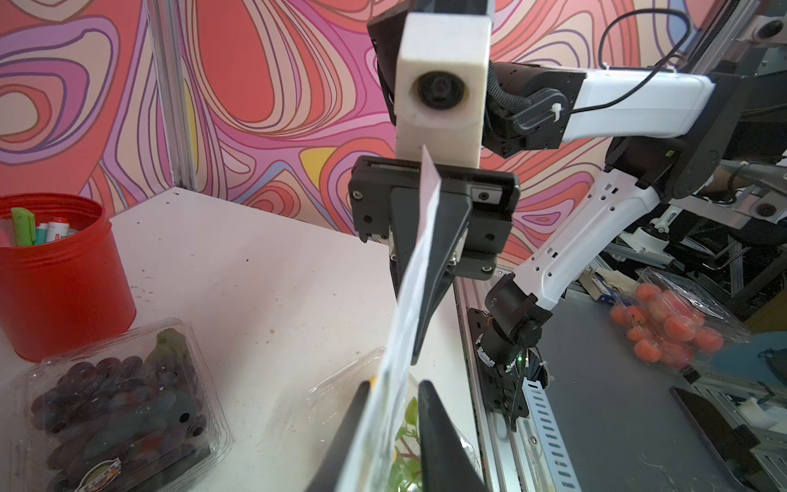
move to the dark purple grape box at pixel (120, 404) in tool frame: left 25cm / down 15cm / forward 10cm
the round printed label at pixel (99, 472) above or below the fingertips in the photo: below
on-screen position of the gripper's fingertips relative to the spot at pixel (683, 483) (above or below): above
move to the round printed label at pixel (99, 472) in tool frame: left 23cm / down 16cm / forward 5cm
